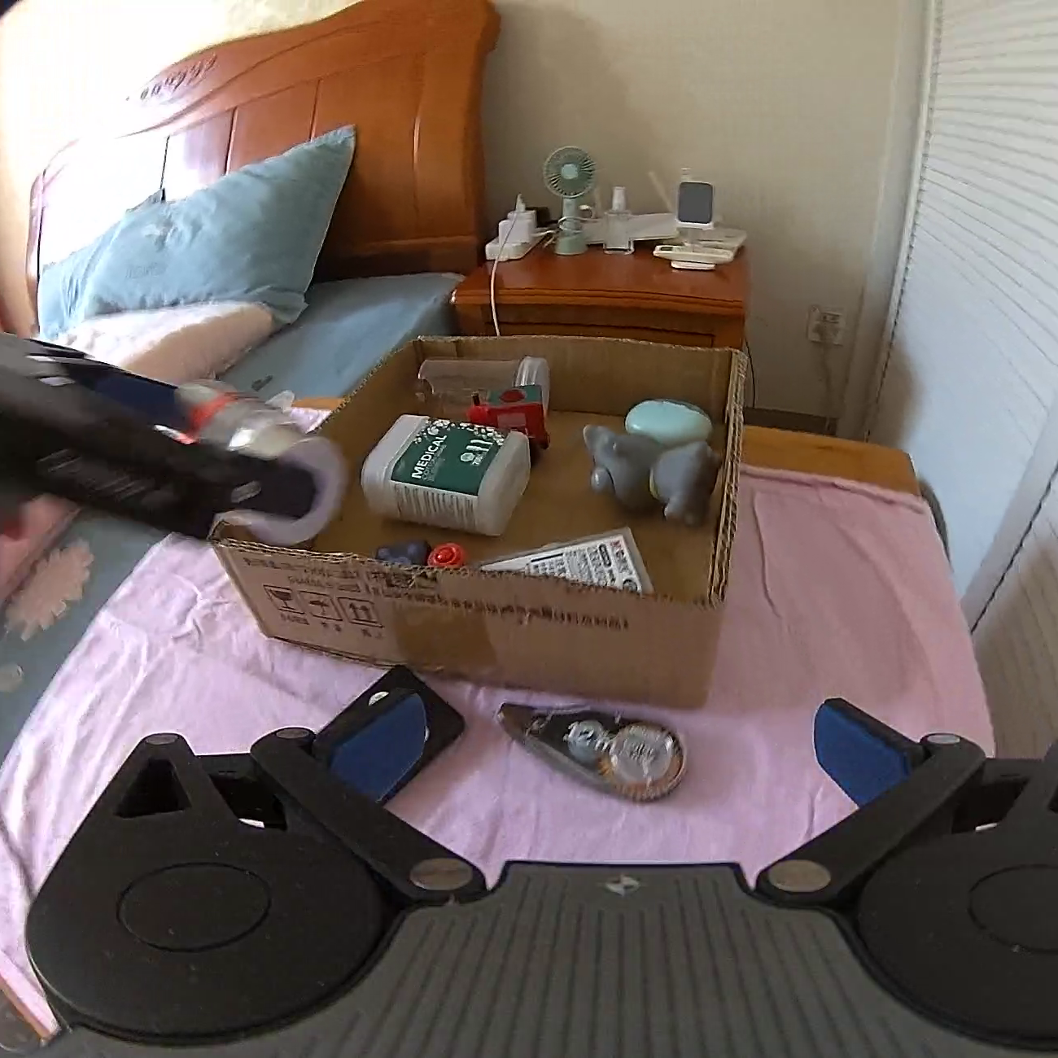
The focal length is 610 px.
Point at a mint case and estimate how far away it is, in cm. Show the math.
Pixel: (666, 421)
Edges: (625, 422), (711, 422)
Size in pixels = 711 − 625 = 86 px
True size ≈ 5.8 cm
Depth = focal length × true size ÷ size in pixels = 610 × 5.8 ÷ 86 = 41.1 cm
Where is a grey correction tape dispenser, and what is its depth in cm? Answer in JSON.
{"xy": [597, 749], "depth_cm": 25.3}
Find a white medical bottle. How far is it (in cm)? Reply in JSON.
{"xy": [447, 473], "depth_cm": 31.6}
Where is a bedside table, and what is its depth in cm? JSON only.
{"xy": [601, 294], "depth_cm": 86.5}
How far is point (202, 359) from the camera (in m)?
0.720
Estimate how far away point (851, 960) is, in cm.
4.1
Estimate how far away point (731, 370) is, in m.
0.408
